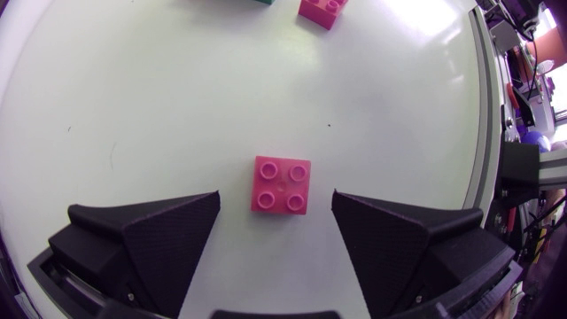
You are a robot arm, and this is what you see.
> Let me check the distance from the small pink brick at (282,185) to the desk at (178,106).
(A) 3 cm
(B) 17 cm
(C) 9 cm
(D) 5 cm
(C) 9 cm
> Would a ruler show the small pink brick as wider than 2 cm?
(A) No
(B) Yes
(B) Yes
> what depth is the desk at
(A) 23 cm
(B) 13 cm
(B) 13 cm
